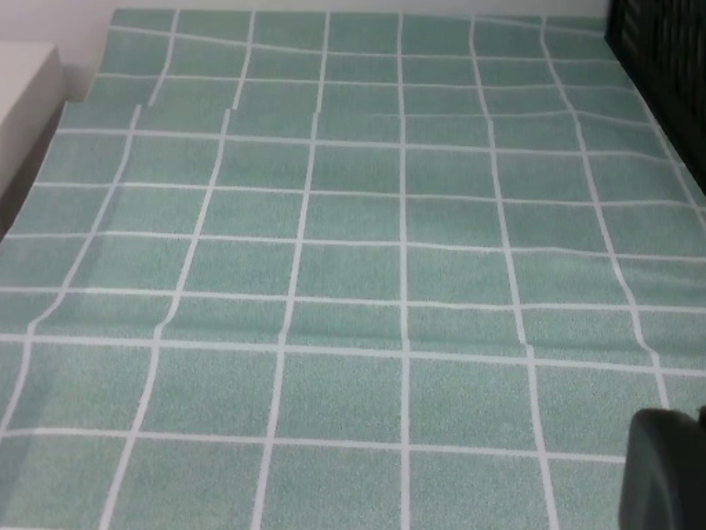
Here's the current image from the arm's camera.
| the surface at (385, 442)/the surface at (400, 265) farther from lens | the surface at (400, 265) |
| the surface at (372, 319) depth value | 36 cm |
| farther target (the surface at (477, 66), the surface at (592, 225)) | the surface at (477, 66) |
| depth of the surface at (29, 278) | 38 cm |
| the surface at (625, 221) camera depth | 41 cm |
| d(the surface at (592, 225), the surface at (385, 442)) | 17 cm |
